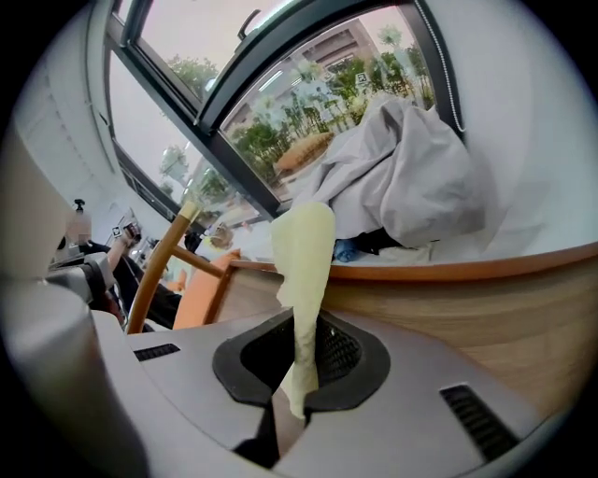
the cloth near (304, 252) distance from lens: 9 centimeters
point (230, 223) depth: 124 centimeters
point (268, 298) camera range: 17 centimeters
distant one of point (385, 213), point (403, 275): point (385, 213)
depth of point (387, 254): 35 centimeters
